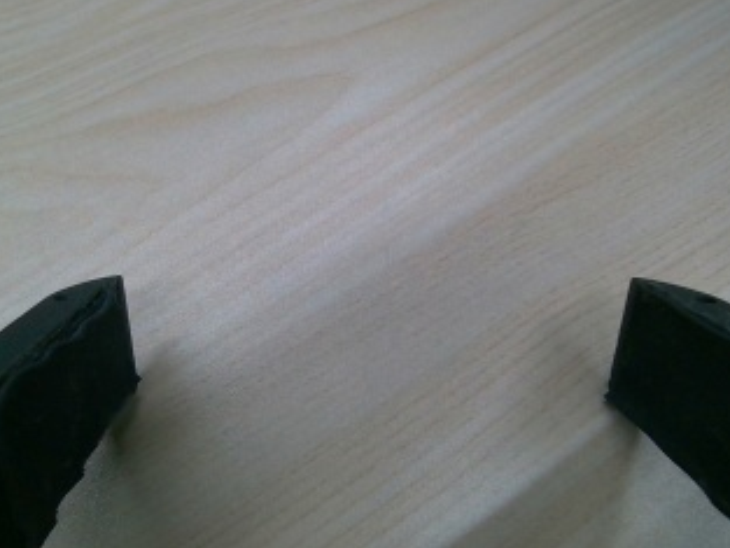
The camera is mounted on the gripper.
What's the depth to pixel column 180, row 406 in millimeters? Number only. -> 94
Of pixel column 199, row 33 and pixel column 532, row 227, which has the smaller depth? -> pixel column 532, row 227
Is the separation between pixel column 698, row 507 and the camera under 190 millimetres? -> yep
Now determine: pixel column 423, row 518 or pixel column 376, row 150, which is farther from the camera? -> pixel column 376, row 150
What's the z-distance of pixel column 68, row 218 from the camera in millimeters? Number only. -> 110
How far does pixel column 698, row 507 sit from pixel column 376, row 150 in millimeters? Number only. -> 96
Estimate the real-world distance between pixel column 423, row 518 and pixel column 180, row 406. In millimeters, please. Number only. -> 49
